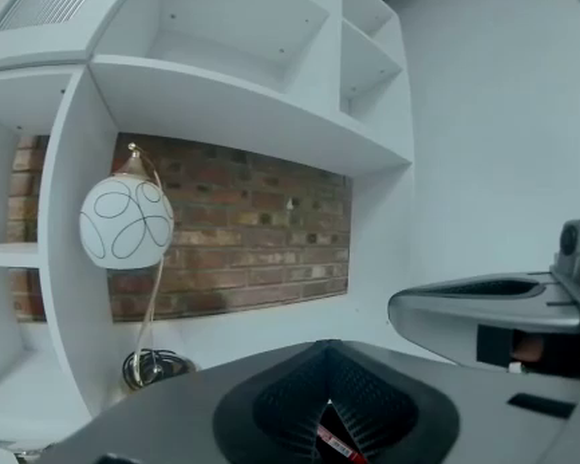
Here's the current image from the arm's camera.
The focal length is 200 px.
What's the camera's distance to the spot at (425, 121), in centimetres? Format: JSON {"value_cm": 49.8}
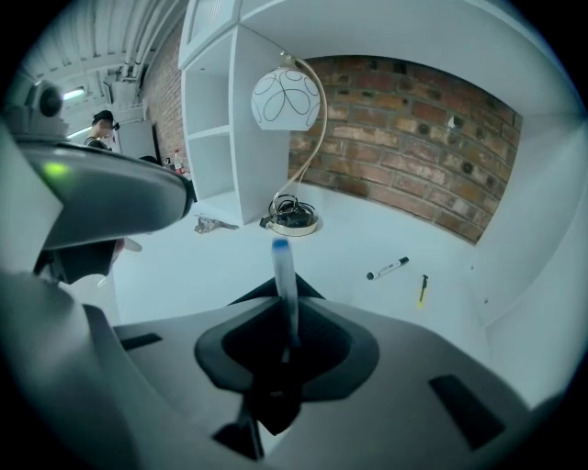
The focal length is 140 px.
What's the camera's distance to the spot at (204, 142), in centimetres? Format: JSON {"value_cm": 40.4}
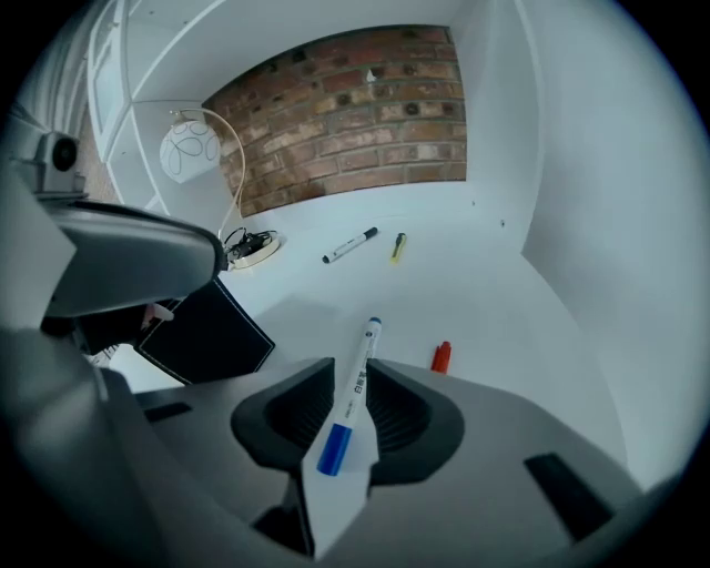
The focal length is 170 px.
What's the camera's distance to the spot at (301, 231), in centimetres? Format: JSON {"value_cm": 48.4}
